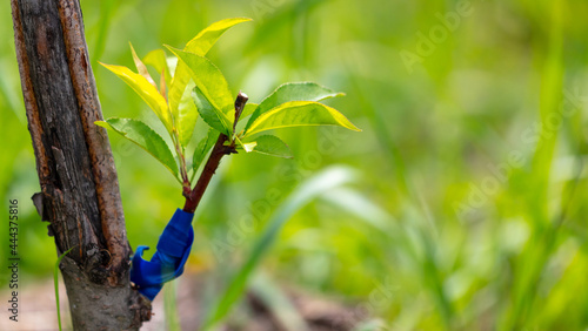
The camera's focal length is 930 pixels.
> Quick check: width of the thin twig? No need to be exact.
5 millimeters
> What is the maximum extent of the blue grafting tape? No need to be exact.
42 millimeters
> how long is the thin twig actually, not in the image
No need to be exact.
54 millimeters
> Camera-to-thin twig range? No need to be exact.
380 millimeters
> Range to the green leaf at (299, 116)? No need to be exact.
377 millimeters
